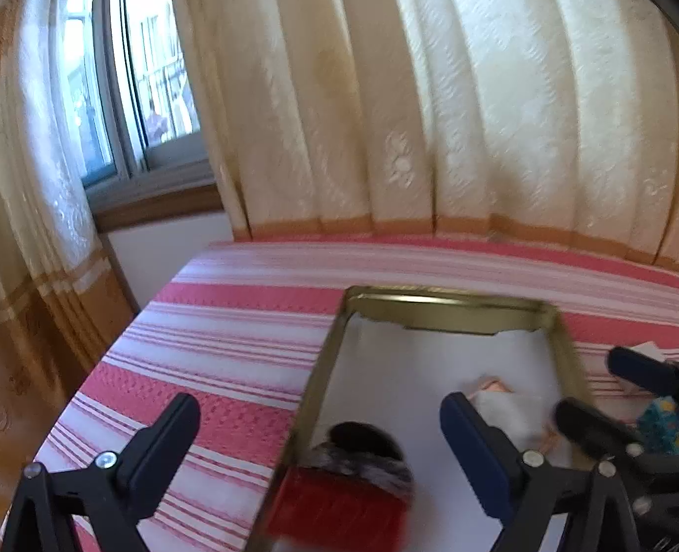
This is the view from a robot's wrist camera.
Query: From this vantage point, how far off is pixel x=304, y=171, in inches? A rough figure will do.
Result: 17 inches
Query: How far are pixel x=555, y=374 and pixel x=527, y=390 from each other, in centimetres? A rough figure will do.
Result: 3 centimetres
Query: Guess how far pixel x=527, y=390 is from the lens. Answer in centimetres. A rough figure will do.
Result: 20 centimetres
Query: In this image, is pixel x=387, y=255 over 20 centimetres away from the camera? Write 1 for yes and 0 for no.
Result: 1
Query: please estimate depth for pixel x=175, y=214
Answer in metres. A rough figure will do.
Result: 0.56 metres
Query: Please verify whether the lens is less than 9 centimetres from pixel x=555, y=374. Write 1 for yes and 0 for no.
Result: 0
